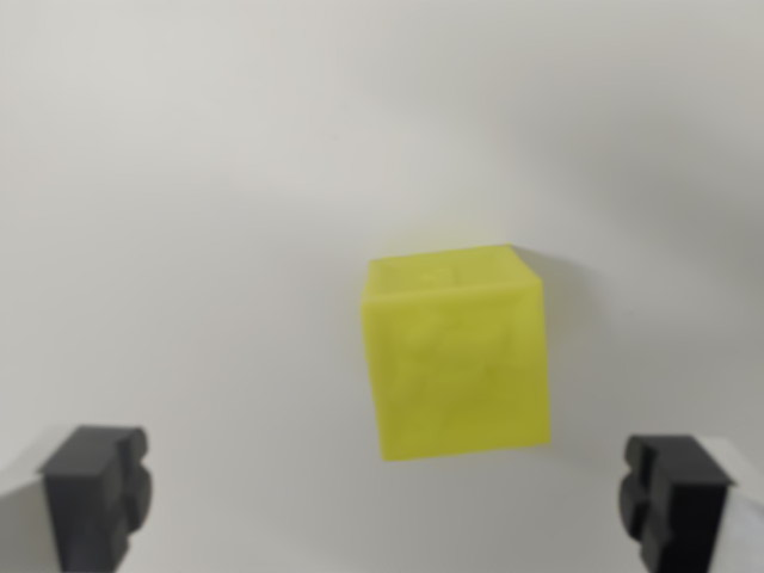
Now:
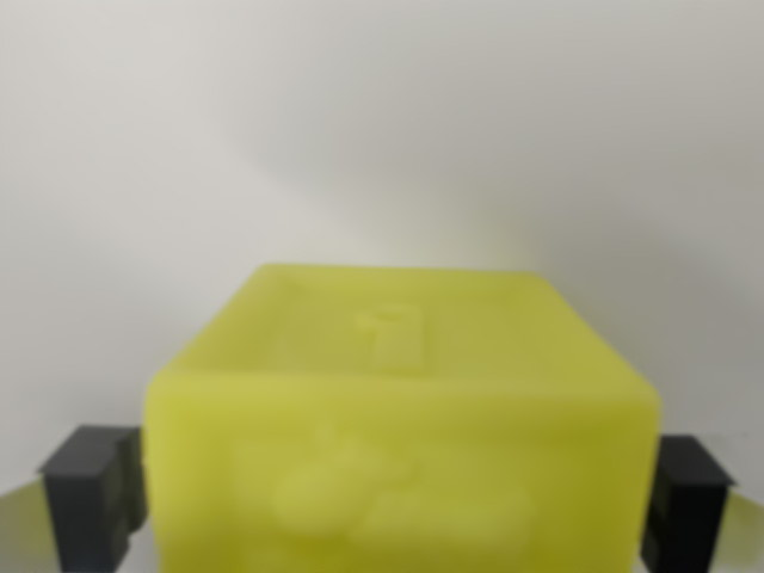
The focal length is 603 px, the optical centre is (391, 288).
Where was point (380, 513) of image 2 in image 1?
[451, 339]
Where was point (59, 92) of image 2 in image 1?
[270, 191]
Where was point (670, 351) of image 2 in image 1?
[582, 272]
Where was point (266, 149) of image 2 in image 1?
[369, 202]
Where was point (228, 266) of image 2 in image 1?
[356, 262]
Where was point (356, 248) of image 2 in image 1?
[417, 243]
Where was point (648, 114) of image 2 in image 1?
[549, 159]
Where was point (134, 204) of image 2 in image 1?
[308, 238]
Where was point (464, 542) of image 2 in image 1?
[485, 346]
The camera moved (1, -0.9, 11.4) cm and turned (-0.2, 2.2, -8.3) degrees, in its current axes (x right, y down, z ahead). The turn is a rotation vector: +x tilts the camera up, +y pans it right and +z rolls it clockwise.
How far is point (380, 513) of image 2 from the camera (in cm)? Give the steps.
In image 1: (451, 339)
Lens distortion: small
Corrected for the turn = (451, 339) rotated by (0.2, -2.2, 8.3) degrees = (420, 343)
Parallax in y = 343 - 513 = -170 px
Pixels from centre = 343 - 288 = 55 px
Depth = (focal length · move down - pixels from centre · move ahead) / parallax = (603 · (-0.9) - 55 · 11.4) / (-170) = (-542.7 - 627) / (-170) = -1169.7 / (-170) = 6.9 cm
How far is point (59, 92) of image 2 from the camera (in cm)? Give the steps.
In image 1: (270, 191)
Lens distortion: small
Corrected for the turn = (270, 191) rotated by (0.2, -2.2, 8.3) degrees = (261, 170)
Parallax in x = 261 - 59 = 202 px
Pixels from centre = 261 - 391 = -130 px
Depth = (focal length · move right - pixels from centre · move ahead) / parallax = (603 · 1 - (-130) · 11.4) / 202 = (603 - (-1482)) / 202 = 2085 / 202 = 10.3 cm
